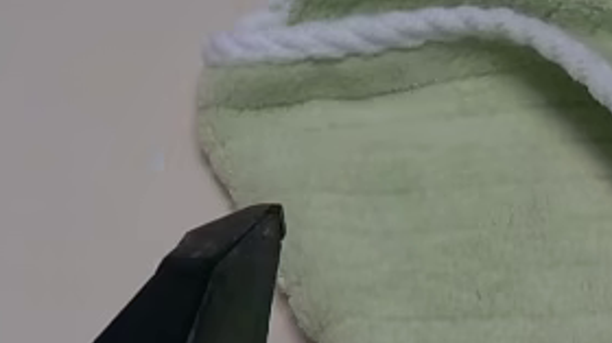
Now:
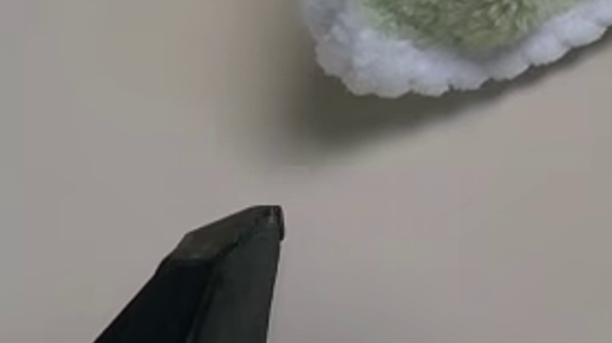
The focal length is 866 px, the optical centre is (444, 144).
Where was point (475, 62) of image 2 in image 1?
moved
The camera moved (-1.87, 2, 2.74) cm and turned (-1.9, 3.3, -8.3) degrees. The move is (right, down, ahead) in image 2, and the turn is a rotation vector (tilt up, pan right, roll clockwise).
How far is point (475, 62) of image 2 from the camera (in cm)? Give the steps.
In image 1: it moved, so can't triangulate
Depth ≈ 14.6 cm
